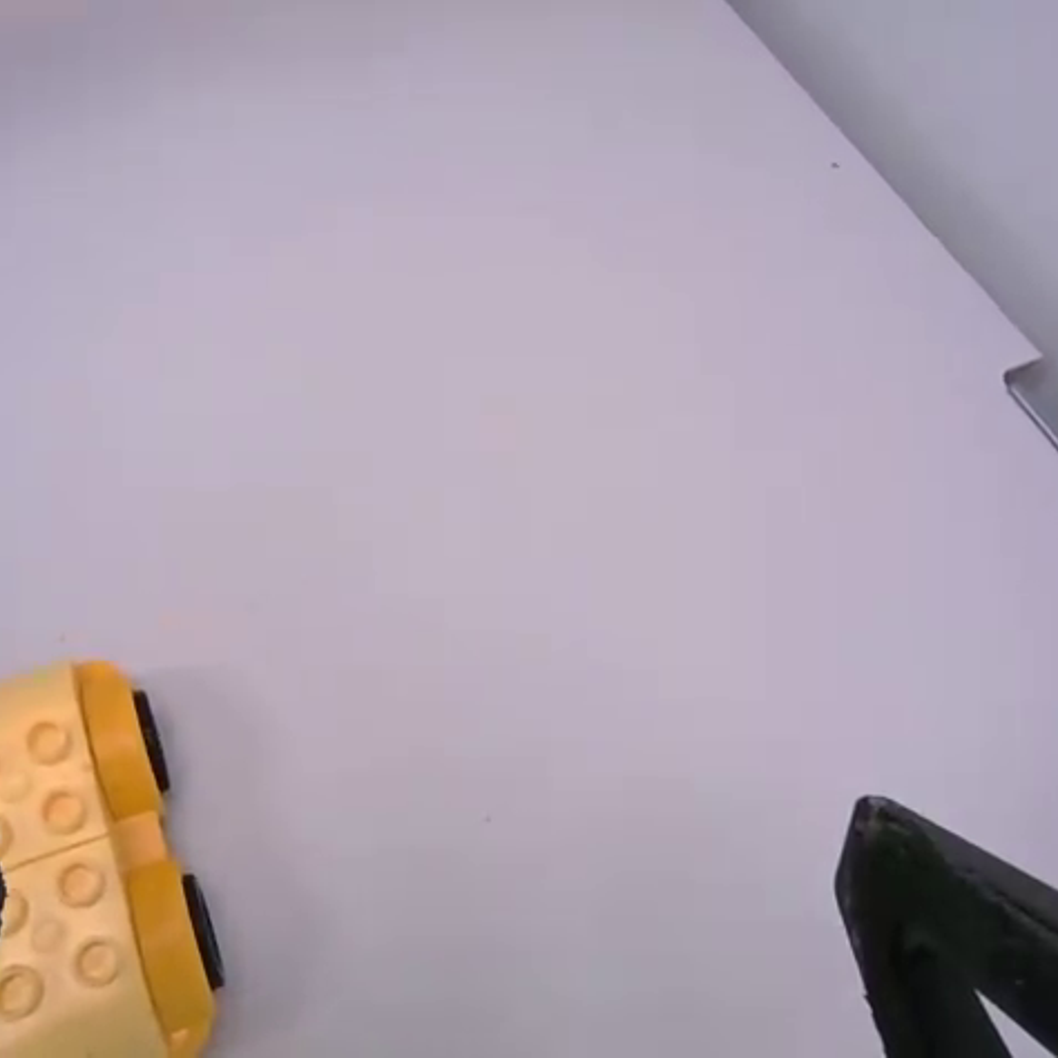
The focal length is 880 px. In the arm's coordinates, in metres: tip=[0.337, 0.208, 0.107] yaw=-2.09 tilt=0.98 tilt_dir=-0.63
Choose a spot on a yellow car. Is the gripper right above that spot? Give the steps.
Yellow car: pixel (103, 967)
Going straight down, the gripper lands at: (324, 950)
Offset right in the image ≈ -0.048 m
Offset up in the image ≈ -0.007 m
Image right, in the arm's axes = (cos(yaw), sin(yaw)) = (cos(-2.09), sin(-2.09)) = (-0.496, -0.868)
Image up, in the arm's axes = (-sin(yaw), cos(yaw)) = (0.868, -0.496)
Move = offset right × image right + offset up × image up = -0.048 × (-0.496, -0.868) + (-0.007) × (0.868, -0.496) = (0.018, 0.045) m
Target = tip + move = (0.337, 0.208) + (0.018, 0.045) = (0.355, 0.253) m
Distance to move = √(0.018² + 0.045²) = 0.048 m
Lined up (within 0.02 m)? 0.048 ≥ 0.02, so no
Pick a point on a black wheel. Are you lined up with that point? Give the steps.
Black wheel: pixel (143, 701)
Going straight down, the gripper lands at: (324, 950)
Offset right in the image ≈ -0.050 m
Offset up in the image ≈ 0.055 m
Image right, in the arm's axes = (cos(yaw), sin(yaw)) = (cos(-2.09), sin(-2.09)) = (-0.496, -0.868)
Image up, in the arm's axes = (-sin(yaw), cos(yaw)) = (0.868, -0.496)
Move = offset right × image right + offset up × image up = -0.050 × (-0.496, -0.868) + 0.055 × (0.868, -0.496) = (0.073, 0.016) m
Target = tip + move = (0.337, 0.208) + (0.073, 0.016) = (0.410, 0.224) m
Distance to move = √(0.073² + 0.016²) = 0.075 m
Lined up (within 0.02 m)? 0.075 ≥ 0.02, so no
